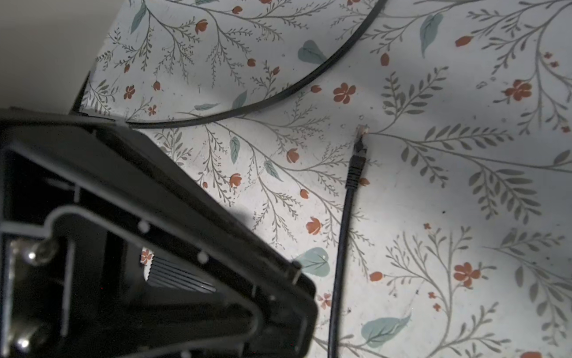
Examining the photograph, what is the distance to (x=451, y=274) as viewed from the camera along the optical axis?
193 mm

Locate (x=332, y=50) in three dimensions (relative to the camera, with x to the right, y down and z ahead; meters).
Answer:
(0.037, -0.099, 0.255)

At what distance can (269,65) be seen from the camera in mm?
270

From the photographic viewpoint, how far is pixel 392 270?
20.3 cm

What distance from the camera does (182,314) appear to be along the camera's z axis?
0.08 m

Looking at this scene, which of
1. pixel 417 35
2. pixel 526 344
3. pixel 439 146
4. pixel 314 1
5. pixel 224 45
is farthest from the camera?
pixel 224 45

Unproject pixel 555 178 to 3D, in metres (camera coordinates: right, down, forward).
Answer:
(0.155, 0.000, 0.191)

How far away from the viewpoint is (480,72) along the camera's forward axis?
0.22 metres

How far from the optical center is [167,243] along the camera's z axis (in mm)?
66

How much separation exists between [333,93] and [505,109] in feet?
0.36

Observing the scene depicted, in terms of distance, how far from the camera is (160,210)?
0.06m

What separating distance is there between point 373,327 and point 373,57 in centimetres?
18.5

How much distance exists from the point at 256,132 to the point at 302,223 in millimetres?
85

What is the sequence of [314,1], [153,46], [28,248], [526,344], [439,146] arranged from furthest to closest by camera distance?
[153,46] → [314,1] → [439,146] → [526,344] → [28,248]

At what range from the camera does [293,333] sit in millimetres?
74

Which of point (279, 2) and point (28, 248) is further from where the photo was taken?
point (279, 2)

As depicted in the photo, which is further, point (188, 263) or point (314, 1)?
point (314, 1)

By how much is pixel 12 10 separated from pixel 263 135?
0.20m

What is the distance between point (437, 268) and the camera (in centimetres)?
19.6

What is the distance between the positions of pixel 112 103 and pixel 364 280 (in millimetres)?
313

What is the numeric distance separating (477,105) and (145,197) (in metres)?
0.22

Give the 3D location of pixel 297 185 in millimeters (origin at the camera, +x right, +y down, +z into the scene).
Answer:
(8, 5, 236)
